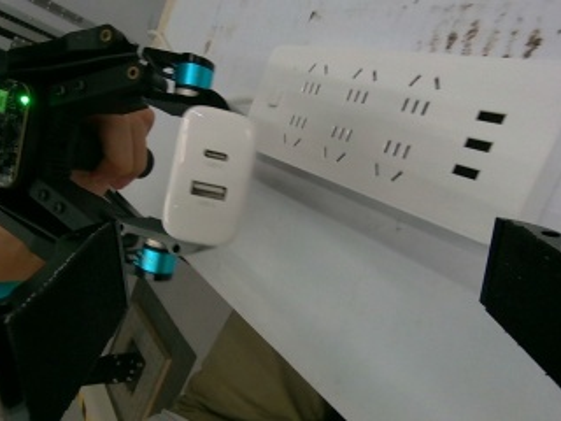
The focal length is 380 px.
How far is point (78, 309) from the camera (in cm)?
7.5
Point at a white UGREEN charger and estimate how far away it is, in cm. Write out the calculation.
Position in the image: (214, 148)
Edge pixels: (196, 243), (223, 110)
Apparent size = sqrt((223 - 196)^2 + (243 - 110)^2) = 136 px
Physical size: about 4.6 cm
Depth = focal length * physical size / apparent size = 380 * 4.6 / 136 = 12.9 cm
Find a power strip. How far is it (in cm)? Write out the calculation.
Position in the image: (439, 132)
Edge pixels: (413, 212), (426, 55)
Apparent size = sqrt((426 - 413)^2 + (212 - 55)^2) = 158 px
Physical size: about 8.9 cm
Depth = focal length * physical size / apparent size = 380 * 8.9 / 158 = 21.4 cm
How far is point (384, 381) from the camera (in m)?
0.222
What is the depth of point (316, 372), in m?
0.257
